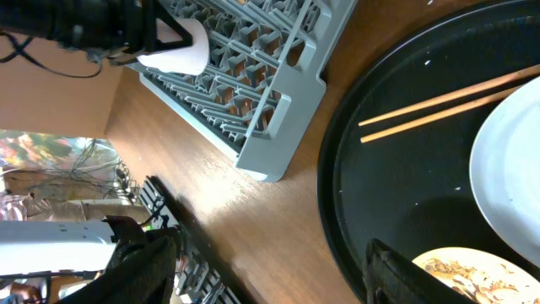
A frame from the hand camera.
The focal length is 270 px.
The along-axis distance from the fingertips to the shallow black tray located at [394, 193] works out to 20.0 cm.
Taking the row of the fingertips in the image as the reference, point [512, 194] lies above it.
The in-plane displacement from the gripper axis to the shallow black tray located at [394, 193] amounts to 14.7 cm to the right and 10.7 cm down.
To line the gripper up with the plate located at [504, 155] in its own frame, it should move 22.5 cm to the right and 4.0 cm down.
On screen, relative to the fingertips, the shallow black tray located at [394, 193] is higher.
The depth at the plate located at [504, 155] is 25.8 cm.
